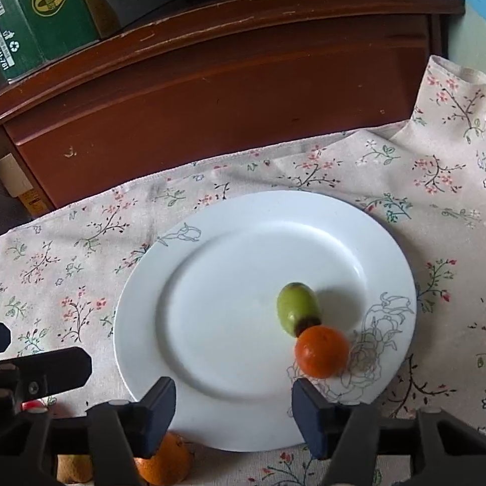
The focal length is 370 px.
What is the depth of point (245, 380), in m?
0.218
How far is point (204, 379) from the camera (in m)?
0.225
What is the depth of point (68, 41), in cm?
23.7
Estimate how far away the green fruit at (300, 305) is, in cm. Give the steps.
True size ≈ 2.5 cm
Opposite edges: (278, 317), (316, 298)
Apparent size = √((316 - 278)² + (317 - 298)²) = 42 px
Depth = focal length · true size / apparent size = 370 · 2.5 / 42 = 22.0 cm
